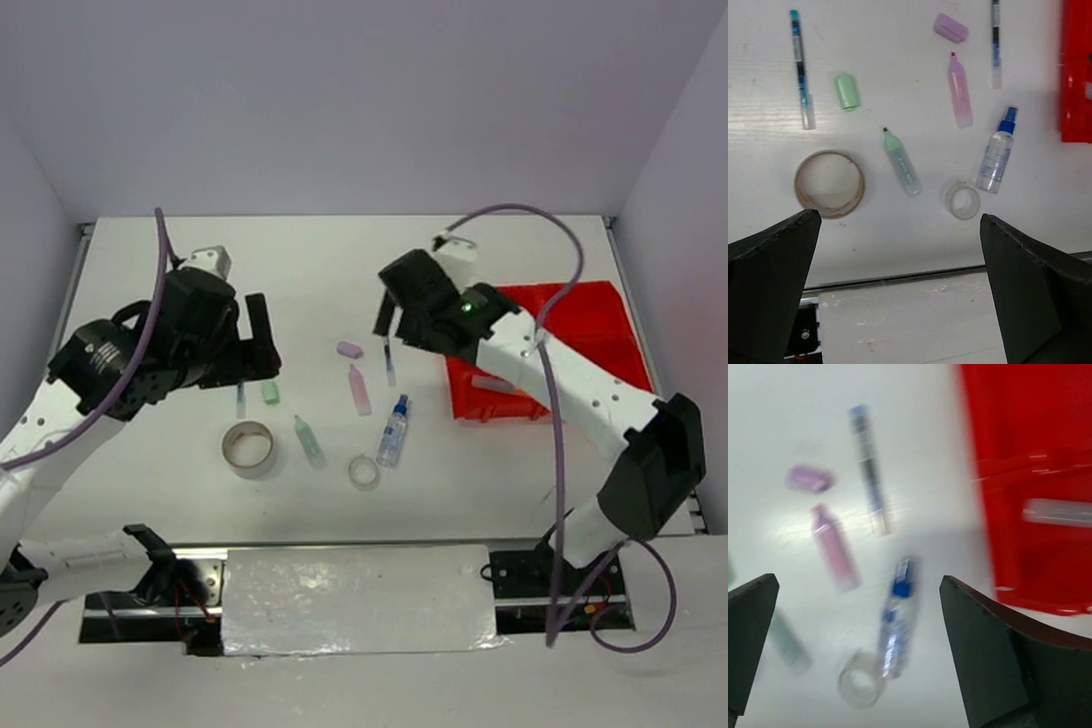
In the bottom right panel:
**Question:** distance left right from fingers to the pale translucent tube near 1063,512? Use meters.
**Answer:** Right: 0.190 m

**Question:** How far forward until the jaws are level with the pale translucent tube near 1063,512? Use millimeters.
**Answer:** 123 mm

